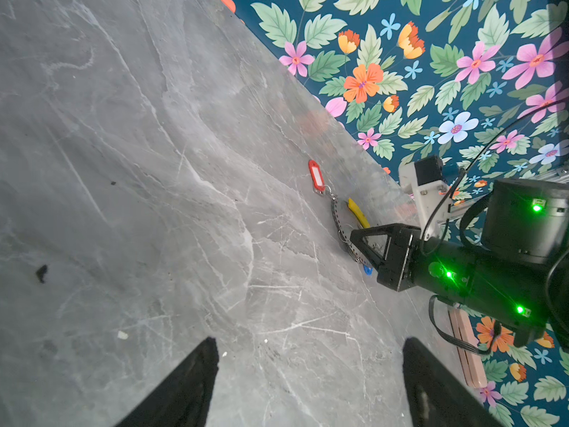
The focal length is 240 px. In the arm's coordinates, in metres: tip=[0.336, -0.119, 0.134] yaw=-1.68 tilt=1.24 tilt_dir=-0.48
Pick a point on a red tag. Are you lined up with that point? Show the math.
Red tag: pixel (315, 171)
Going straight down, the gripper lands at: (180, 372)
Error right in the image ≈ 0.117 m
Error up in the image ≈ 0.247 m
Image right, in the arm's axes = (cos(yaw), sin(yaw)) = (cos(-1.68), sin(-1.68)) = (-0.109, -0.994)
Image up, in the arm's axes = (-sin(yaw), cos(yaw)) = (0.994, -0.109)
Move = error right × image right + error up × image up = 0.117 × (-0.109, -0.994) + 0.247 × (0.994, -0.109) = (0.233, -0.143) m
Target = tip + move = (0.336, -0.119) + (0.233, -0.143) = (0.569, -0.262) m
Length of the move = √(0.233² + (-0.143)²) = 0.273 m
Lined up (within 0.02 m)? 0.273 ≥ 0.02, so no
